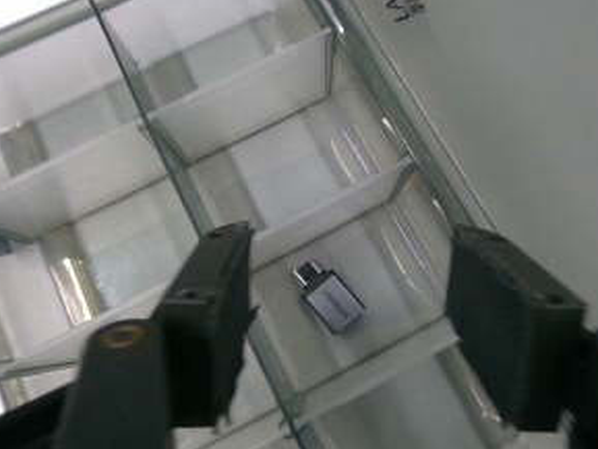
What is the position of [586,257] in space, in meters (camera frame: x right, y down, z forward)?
(0.103, 0.012, 0.159)

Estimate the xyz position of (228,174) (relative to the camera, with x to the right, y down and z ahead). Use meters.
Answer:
(-0.027, -0.019, 0.170)

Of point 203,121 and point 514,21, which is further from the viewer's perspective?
point 514,21

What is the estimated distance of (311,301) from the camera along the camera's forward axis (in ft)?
0.500

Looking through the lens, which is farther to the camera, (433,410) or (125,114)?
(125,114)

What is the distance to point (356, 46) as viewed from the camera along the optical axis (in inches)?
5.44

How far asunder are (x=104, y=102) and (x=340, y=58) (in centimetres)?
9.5

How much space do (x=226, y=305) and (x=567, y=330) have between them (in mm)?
55

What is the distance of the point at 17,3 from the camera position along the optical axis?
19.0 cm

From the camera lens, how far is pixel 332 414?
0.151 m

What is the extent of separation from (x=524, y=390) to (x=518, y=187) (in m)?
0.111

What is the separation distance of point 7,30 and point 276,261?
115 mm

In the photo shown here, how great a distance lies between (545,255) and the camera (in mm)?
159

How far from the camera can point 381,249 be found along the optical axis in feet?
0.534

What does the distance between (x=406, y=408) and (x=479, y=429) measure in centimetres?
2.5

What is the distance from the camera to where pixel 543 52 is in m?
0.176

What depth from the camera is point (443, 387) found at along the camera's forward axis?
15.2 cm

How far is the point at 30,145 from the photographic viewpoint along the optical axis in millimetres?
176

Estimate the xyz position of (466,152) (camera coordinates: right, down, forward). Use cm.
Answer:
(6.3, -2.7, 16.7)

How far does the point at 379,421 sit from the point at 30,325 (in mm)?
128

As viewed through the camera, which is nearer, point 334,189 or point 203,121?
point 203,121
